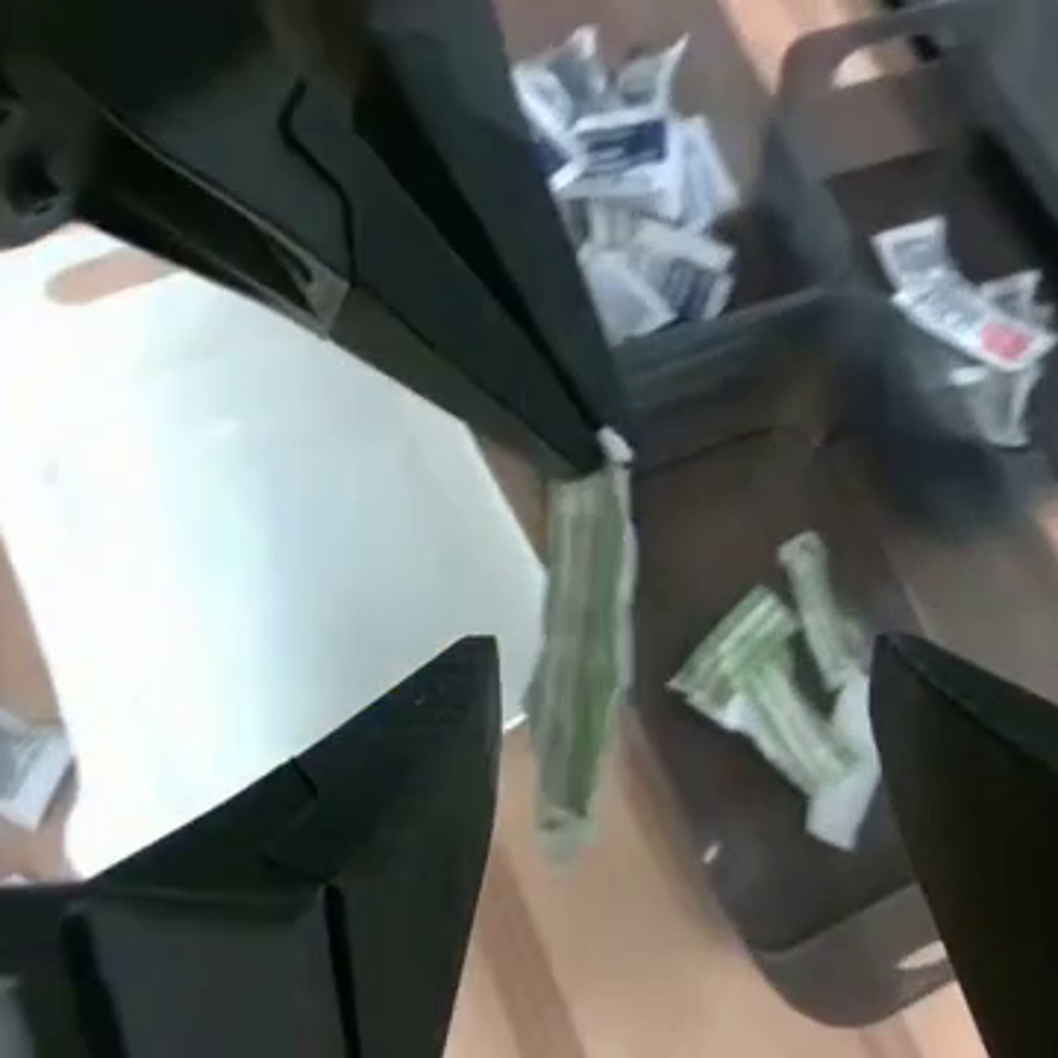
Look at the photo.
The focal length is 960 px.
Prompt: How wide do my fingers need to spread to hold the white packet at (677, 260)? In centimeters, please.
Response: 2.8 cm

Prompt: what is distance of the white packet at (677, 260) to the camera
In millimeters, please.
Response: 375 mm

